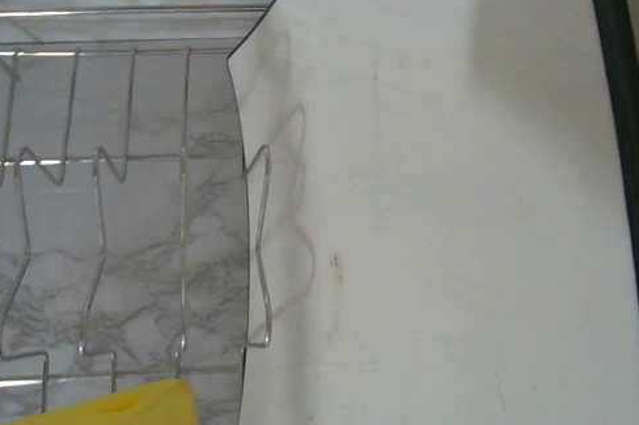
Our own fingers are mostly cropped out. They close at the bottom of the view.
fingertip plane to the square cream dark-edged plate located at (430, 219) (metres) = 0.052
